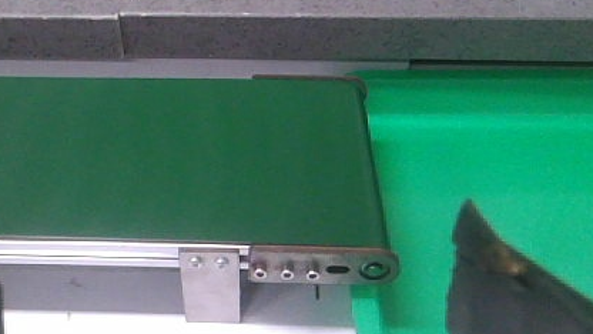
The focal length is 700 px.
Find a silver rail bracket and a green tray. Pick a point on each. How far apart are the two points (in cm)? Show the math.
Silver rail bracket: pixel (211, 271), depth ≈ 39.6 cm
Green tray: pixel (556, 152), depth ≈ 53.1 cm
Offset across the image ≈ 26.7 cm
Depth offset = 53.1 - 39.6 = 13.5 cm
Distance = sqrt(offset across the image^2 + depth offset^2) = sqrt(26.7^2 + 13.5^2) = 29.9 cm
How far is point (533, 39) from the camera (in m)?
0.515
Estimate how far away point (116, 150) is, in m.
0.449
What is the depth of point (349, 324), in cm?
42.4
